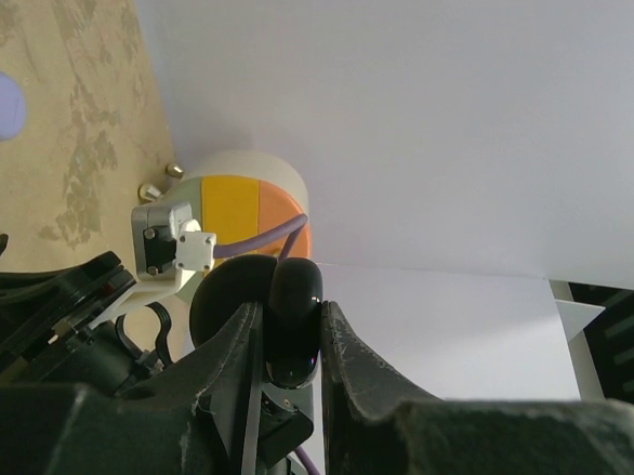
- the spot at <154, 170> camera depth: 657 millimeters
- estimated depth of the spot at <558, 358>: 1018 millimeters
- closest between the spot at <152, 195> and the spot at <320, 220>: the spot at <152, 195>
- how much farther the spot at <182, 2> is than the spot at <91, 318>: 347 millimeters
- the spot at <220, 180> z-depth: 580 millimeters
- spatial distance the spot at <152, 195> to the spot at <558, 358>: 990 millimeters
